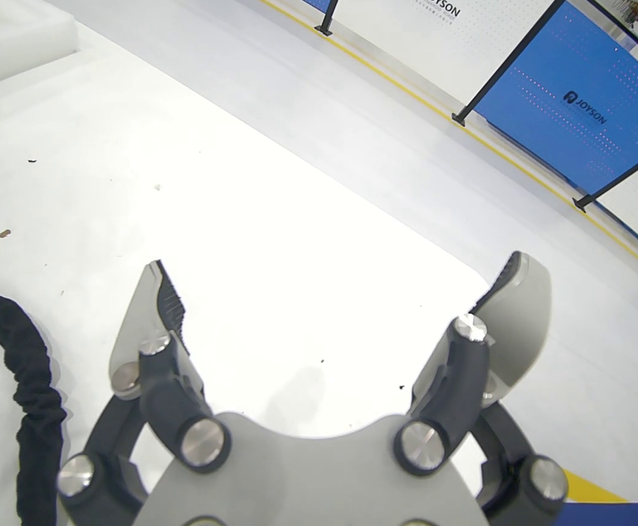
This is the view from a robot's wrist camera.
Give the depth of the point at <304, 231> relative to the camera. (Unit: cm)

roughly 37.2 centimetres

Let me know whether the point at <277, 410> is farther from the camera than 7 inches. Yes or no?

yes

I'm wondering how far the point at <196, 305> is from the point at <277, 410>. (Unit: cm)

roughly 11.9 centimetres

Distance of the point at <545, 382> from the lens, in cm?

roughly 129.5 centimetres

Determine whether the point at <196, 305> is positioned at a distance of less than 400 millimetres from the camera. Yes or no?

yes

